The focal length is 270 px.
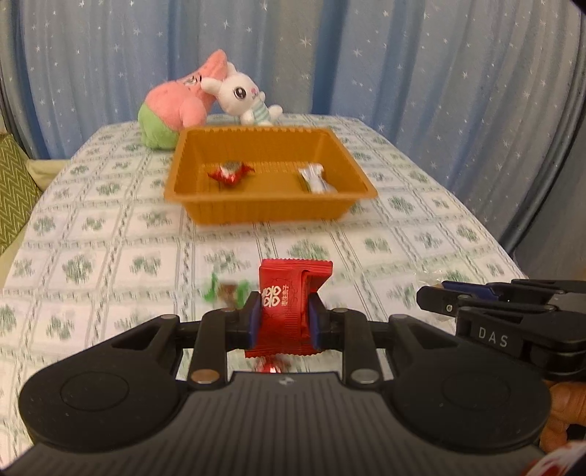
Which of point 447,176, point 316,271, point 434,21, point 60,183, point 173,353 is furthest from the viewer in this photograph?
point 447,176

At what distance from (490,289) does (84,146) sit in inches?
30.97

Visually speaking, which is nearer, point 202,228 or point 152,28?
point 202,228

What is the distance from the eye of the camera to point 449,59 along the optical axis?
66.0 cm

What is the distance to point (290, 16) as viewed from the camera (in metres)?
0.58

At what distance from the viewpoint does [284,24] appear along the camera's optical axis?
23.80 inches

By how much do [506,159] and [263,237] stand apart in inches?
46.96

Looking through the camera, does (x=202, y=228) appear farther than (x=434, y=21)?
No

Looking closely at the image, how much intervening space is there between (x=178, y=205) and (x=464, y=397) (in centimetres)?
40.6

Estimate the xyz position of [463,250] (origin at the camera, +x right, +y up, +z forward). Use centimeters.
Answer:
(28.9, -3.0, 37.8)

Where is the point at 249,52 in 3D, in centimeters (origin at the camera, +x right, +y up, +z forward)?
(-11.4, 56.3, 71.7)

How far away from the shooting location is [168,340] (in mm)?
77

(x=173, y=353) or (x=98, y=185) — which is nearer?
(x=173, y=353)

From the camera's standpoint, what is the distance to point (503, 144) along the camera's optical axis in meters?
0.87

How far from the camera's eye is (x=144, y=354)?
0.211 feet

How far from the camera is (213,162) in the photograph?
47.0cm

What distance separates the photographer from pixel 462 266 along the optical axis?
1.153ft

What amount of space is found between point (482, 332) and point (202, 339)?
0.482 feet

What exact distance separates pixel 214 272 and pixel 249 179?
0.20 m

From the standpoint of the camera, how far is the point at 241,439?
0.04 metres

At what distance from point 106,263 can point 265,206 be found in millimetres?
218

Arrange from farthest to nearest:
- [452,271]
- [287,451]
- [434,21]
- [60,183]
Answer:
1. [434,21]
2. [60,183]
3. [452,271]
4. [287,451]

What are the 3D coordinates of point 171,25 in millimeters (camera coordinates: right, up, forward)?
(-379, 687, 657)
